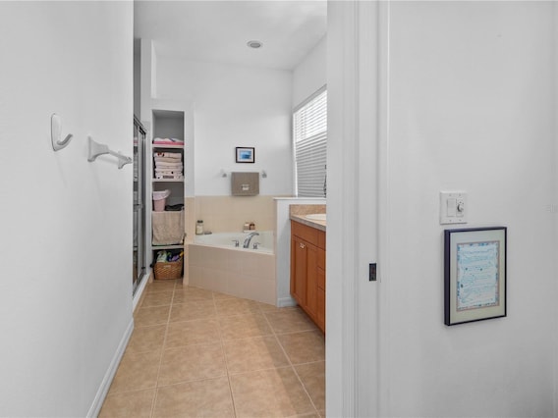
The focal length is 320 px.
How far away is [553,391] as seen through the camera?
1200mm

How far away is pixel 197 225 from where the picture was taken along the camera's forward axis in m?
3.99

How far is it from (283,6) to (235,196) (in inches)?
87.1

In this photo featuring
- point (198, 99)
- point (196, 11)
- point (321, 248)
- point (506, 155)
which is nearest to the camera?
point (506, 155)

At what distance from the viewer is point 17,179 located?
2.53 feet

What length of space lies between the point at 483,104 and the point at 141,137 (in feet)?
10.2

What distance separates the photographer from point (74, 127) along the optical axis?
1163 mm

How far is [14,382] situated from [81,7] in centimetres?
132

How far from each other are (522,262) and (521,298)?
0.43 ft

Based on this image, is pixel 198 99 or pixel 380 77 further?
pixel 198 99

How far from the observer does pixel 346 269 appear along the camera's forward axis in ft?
3.21

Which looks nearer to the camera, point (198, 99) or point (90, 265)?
point (90, 265)

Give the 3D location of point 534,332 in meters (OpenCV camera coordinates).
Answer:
(0.93, 0.45, 1.18)

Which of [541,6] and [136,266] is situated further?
[136,266]

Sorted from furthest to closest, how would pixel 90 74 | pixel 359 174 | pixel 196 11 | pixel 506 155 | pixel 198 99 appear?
pixel 198 99 > pixel 196 11 > pixel 90 74 > pixel 506 155 > pixel 359 174

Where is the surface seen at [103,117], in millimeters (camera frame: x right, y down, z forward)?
(-892, -467, 1570)

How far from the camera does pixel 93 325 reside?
141cm

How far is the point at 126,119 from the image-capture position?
2072 millimetres

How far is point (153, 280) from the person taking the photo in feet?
11.8

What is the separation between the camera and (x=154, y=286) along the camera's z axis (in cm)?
341

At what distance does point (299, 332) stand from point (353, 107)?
188cm

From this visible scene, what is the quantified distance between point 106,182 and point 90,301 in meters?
0.62

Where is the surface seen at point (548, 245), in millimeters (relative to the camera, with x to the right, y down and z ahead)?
(974, 133, 1181)
